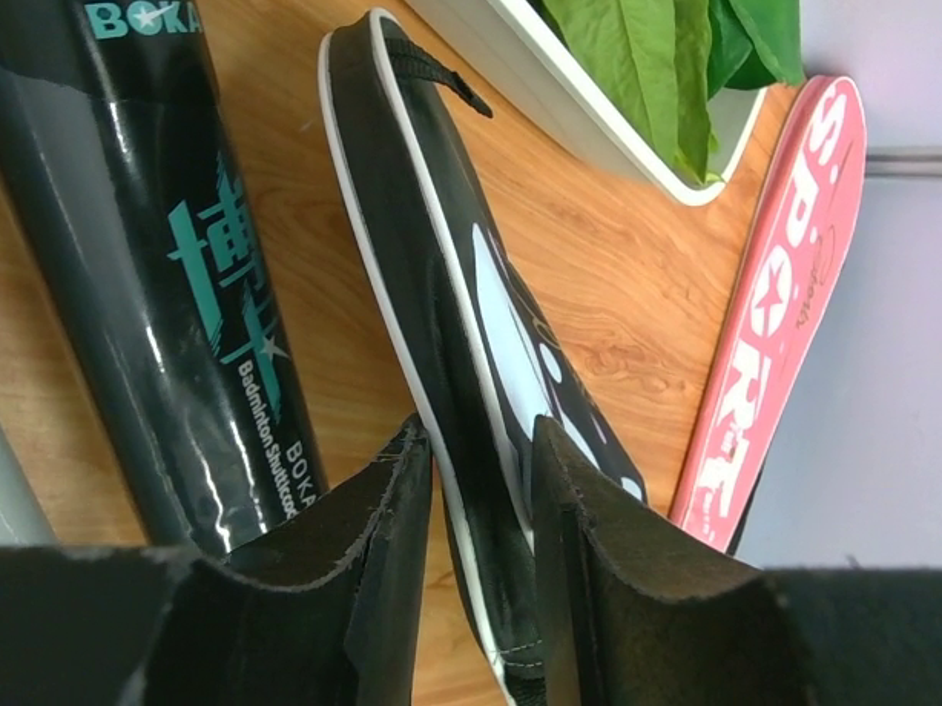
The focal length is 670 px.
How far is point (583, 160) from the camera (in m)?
0.388
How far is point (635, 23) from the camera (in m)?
0.315
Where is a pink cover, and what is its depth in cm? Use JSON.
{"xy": [793, 257], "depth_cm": 68.8}
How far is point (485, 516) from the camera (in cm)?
14.1
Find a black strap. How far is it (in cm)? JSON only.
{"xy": [415, 65], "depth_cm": 16.0}
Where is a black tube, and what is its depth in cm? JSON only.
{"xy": [75, 48], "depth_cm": 15.9}
